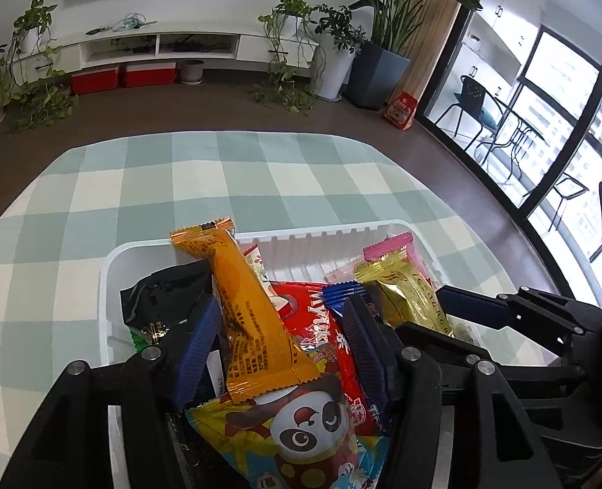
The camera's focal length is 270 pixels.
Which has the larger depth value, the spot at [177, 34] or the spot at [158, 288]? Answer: the spot at [177, 34]
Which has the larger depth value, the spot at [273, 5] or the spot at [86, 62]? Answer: the spot at [273, 5]
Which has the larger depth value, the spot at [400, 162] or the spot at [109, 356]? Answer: the spot at [400, 162]
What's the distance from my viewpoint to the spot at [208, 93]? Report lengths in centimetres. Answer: 140.0 cm
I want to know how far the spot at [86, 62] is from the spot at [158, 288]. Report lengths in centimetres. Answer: 177.9 cm
